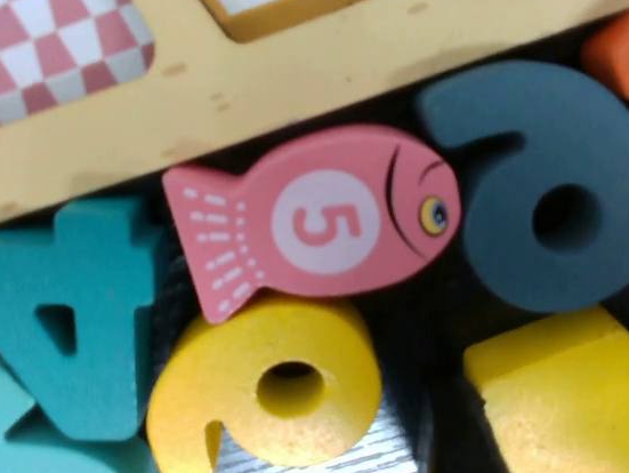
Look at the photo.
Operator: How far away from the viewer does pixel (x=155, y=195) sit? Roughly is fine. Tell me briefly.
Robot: 107 mm, roughly.
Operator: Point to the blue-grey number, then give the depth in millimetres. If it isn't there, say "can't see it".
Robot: (x=546, y=177), 97 mm
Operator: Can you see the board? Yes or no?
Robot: yes
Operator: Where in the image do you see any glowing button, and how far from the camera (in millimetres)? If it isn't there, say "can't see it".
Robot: can't see it
